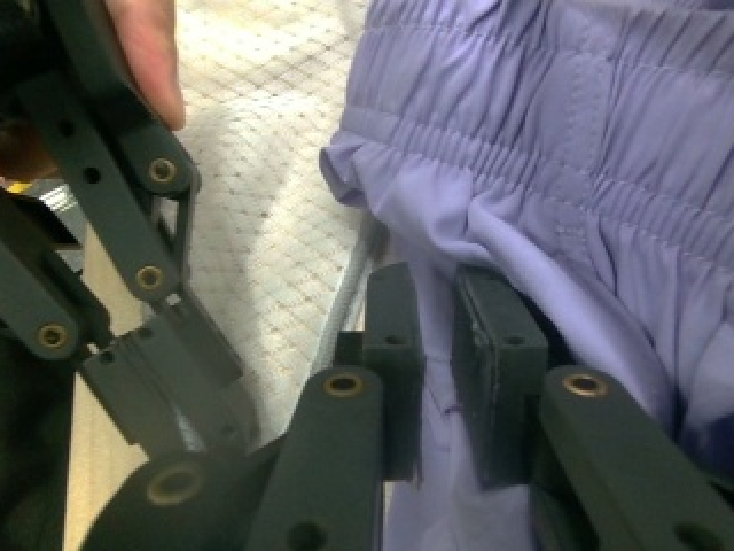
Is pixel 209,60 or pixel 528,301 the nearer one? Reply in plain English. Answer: Pixel 528,301 is closest.
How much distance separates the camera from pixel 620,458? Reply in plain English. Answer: Somewhere near 2.1 in.
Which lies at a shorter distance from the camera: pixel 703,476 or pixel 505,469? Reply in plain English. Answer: It looks like pixel 703,476 is nearer.
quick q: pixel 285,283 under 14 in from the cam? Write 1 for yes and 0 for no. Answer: 1
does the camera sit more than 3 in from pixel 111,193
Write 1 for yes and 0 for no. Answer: 1
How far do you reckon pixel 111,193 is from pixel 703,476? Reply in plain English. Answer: Roughly 4.4 in.
